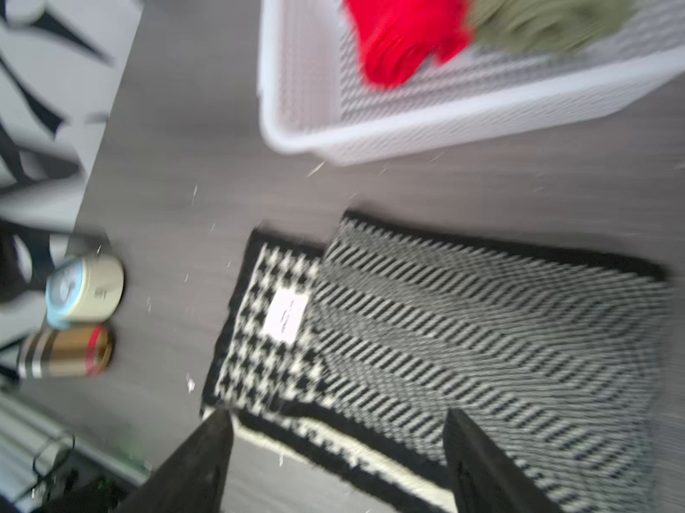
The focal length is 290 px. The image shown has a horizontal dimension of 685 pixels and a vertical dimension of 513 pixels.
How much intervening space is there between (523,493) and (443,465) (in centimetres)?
23.3

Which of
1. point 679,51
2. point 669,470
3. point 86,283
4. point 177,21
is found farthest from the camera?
point 177,21

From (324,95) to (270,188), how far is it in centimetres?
12.7

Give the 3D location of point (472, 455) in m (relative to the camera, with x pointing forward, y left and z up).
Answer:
(0.076, -0.035, -0.049)

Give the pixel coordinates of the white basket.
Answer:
(459, 120)

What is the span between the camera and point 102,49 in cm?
54.0

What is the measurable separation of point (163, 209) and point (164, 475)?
1.523ft

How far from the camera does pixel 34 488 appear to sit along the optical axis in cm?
40.0

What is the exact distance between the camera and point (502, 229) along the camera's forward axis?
274mm

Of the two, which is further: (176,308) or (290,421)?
(176,308)

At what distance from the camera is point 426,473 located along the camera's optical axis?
9.99 inches

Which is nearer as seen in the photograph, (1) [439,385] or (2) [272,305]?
(1) [439,385]

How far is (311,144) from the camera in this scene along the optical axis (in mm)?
246

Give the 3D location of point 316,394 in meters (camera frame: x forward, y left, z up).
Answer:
(0.305, 0.028, -0.136)

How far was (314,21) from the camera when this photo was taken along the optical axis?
336 mm

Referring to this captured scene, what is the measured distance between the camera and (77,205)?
529 mm

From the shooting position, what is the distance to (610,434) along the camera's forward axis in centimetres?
21.7

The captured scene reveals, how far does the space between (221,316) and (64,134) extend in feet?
1.473
